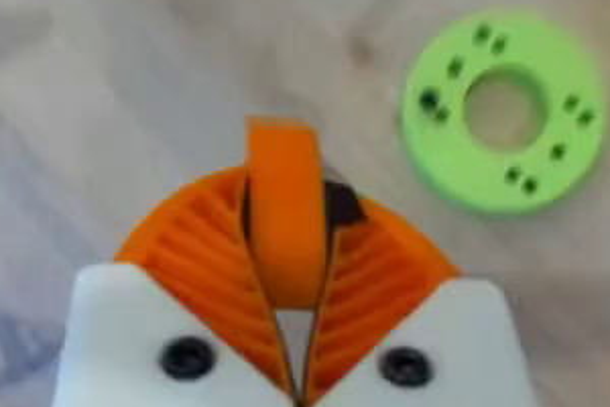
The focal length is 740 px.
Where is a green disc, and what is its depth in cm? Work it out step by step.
Position in the image: (505, 43)
Edges: (401, 112), (606, 112)
Apparent span = 606 − 401 = 205 px
Actual span ≈ 8.8 cm
Distance = focal length × actual span / apparent span = 740 × 8.8 / 205 = 31.8 cm
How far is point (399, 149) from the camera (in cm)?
34.5
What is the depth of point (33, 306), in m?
0.347
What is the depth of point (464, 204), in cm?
32.6
